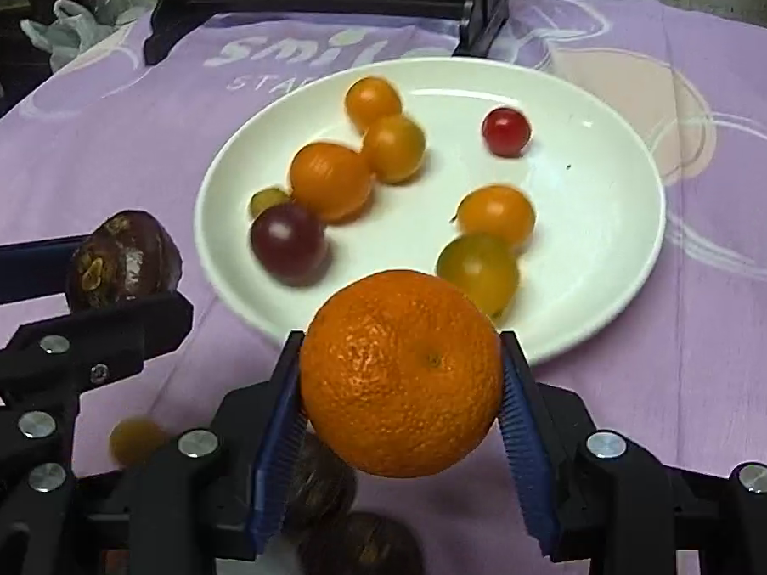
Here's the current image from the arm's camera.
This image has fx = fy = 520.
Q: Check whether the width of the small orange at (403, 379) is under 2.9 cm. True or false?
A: False
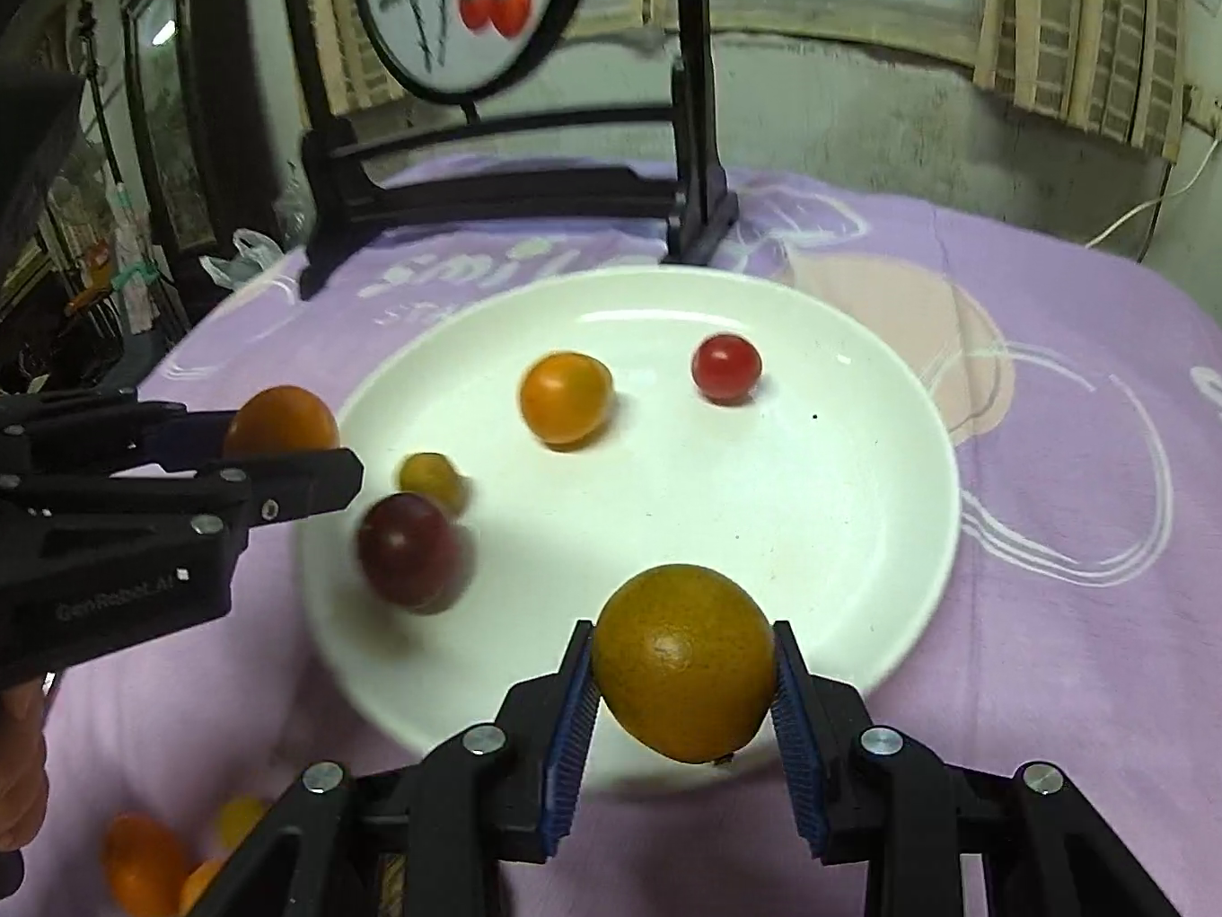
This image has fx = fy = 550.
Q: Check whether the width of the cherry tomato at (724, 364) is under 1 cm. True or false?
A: False
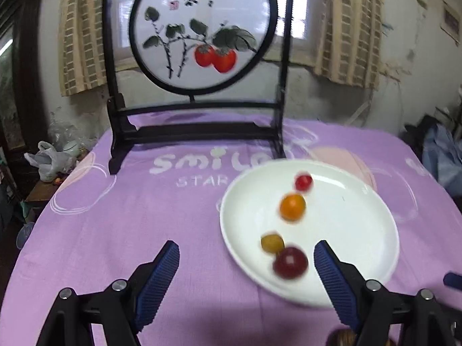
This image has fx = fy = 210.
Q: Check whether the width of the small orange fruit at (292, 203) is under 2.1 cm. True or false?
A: False
